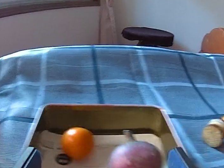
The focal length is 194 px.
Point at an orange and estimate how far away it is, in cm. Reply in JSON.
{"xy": [76, 143], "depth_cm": 19.7}
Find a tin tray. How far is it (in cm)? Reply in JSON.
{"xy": [101, 110], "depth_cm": 23.7}
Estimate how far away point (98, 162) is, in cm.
21.1
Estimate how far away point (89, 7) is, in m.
2.03
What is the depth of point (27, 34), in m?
1.28
